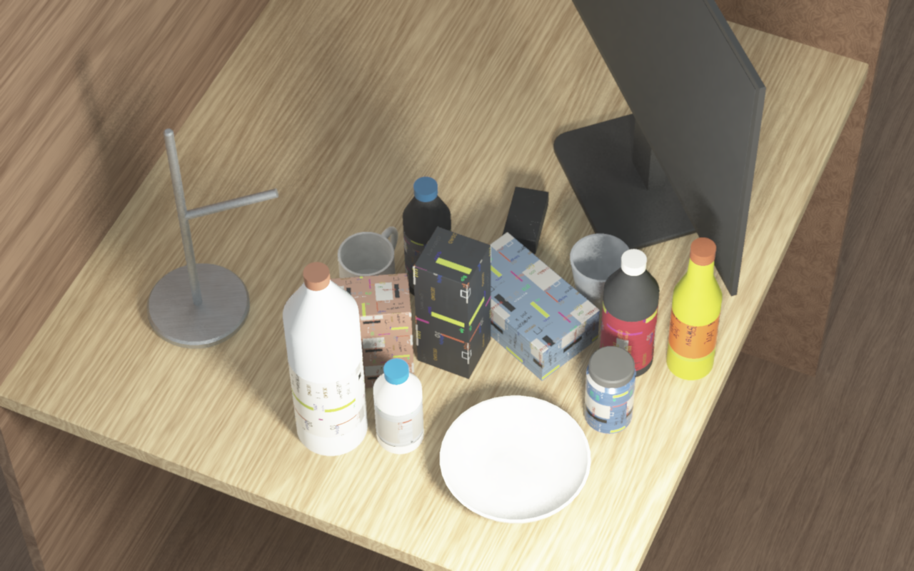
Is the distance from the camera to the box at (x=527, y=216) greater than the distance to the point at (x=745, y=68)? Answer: yes
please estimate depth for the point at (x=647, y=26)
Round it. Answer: about 2.8m
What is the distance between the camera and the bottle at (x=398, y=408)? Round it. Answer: about 2.7m
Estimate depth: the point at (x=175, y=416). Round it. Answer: about 2.8m
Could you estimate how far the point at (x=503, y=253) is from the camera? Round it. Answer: about 2.9m
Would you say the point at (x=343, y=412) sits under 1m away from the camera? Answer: no
